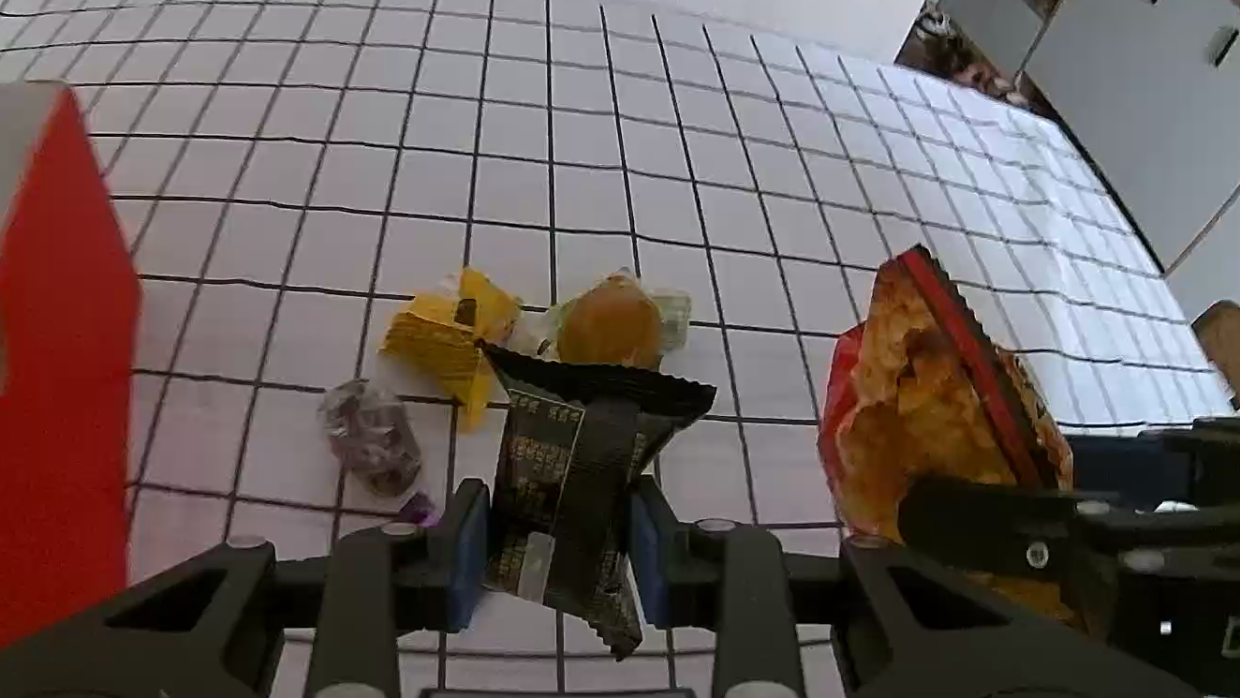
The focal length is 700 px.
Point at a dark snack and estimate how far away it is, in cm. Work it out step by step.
Pixel: (582, 432)
Edges: (539, 601), (600, 365)
Apparent size = sqrt((600 - 539)^2 + (601 - 365)^2) = 244 px
Physical size: about 5.3 cm
Distance = focal length * physical size / apparent size = 700 * 5.3 / 244 = 15.2 cm
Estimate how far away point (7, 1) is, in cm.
37.1
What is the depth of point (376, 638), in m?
0.071
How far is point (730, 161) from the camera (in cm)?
38.0
